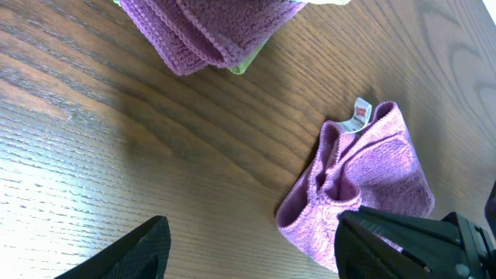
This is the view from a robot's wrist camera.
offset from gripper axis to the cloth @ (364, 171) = Right by 4.3 inches; down by 2.3 inches
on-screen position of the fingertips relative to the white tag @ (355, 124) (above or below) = Below
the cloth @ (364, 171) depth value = 9.3 inches
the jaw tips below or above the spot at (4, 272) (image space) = Above
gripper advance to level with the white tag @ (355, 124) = 5.7 inches
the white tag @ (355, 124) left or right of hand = Right
